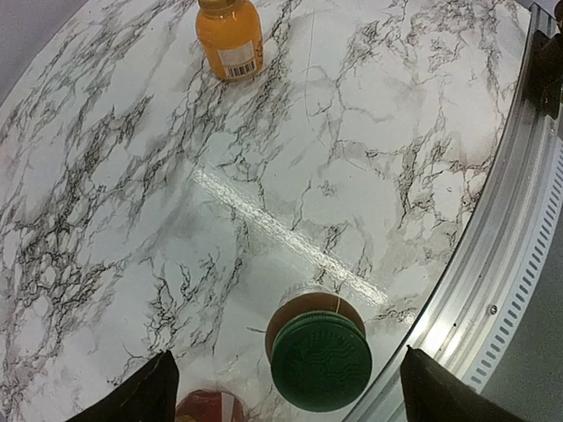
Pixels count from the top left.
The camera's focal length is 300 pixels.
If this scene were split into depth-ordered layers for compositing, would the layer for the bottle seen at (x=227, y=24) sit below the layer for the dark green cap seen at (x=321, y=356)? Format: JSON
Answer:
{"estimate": "yes"}
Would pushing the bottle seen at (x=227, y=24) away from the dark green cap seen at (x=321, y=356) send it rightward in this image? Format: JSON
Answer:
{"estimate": "no"}
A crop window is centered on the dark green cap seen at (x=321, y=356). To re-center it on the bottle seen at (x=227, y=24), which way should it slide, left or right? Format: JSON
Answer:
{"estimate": "left"}
